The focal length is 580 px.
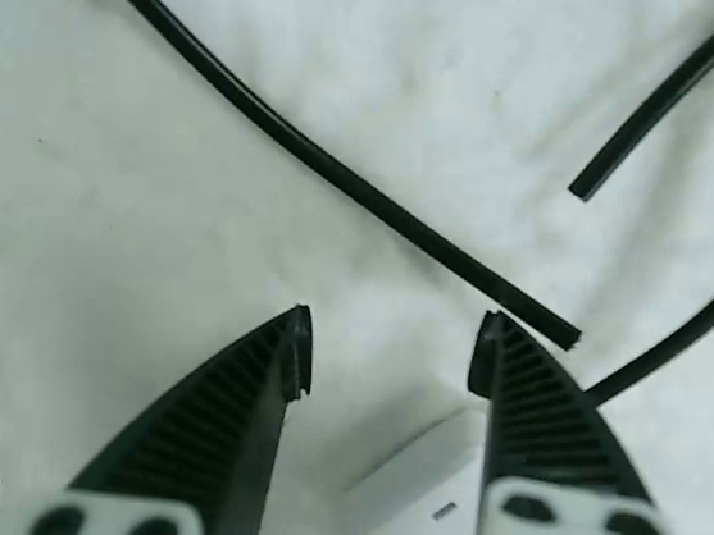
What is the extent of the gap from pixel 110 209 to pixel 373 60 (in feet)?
0.275

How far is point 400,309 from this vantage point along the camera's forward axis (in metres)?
0.155

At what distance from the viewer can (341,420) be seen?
170 millimetres

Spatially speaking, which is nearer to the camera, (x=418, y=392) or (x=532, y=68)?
(x=532, y=68)

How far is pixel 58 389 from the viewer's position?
0.608 ft

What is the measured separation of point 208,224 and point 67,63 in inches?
2.17

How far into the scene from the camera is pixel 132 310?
0.560 ft

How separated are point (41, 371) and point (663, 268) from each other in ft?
0.595

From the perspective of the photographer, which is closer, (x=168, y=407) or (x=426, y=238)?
(x=168, y=407)

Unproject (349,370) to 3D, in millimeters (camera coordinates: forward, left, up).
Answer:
(164, 2, -29)

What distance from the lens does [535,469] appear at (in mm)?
87

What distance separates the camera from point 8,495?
0.669ft

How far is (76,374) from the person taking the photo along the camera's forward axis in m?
0.182

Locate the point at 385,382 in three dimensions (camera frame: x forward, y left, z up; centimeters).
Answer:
(16.4, -0.8, -3.2)

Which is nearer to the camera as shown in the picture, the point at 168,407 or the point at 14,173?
the point at 168,407

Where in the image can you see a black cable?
(341, 181)

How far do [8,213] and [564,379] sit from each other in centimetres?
15.6

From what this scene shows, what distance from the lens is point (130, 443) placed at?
9.0 cm
